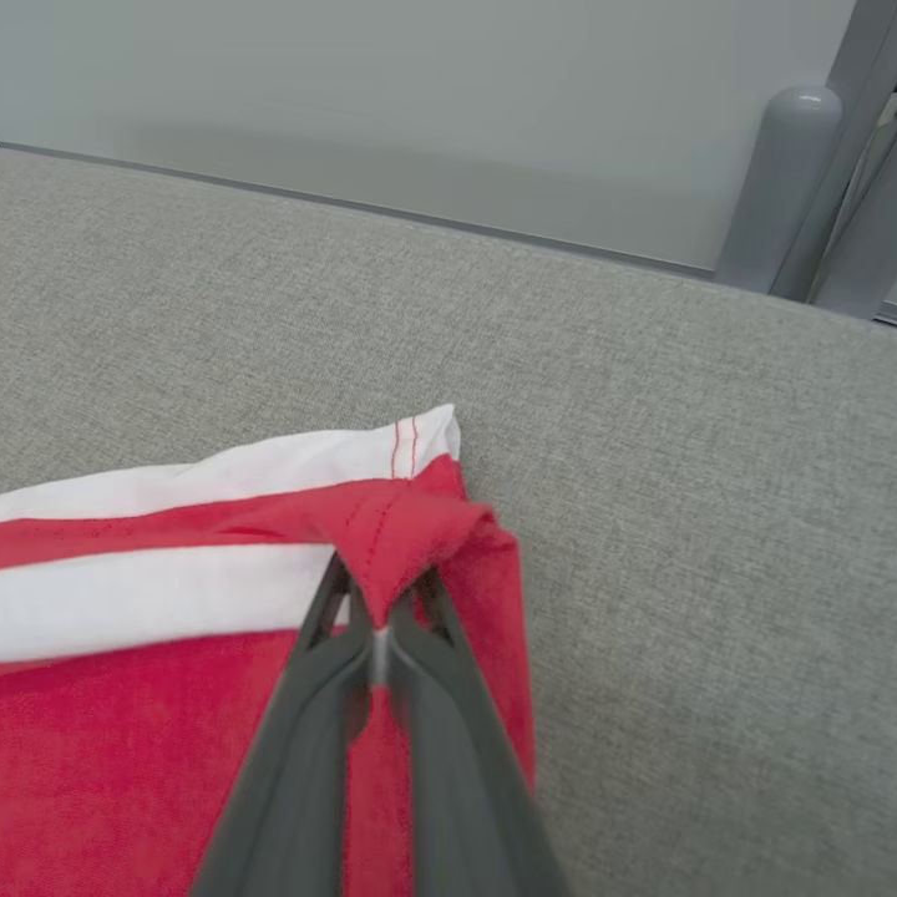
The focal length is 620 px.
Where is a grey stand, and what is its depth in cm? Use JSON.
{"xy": [801, 120], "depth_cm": 33.5}
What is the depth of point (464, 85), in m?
0.414
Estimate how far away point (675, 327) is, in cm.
18.5
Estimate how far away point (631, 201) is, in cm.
44.0
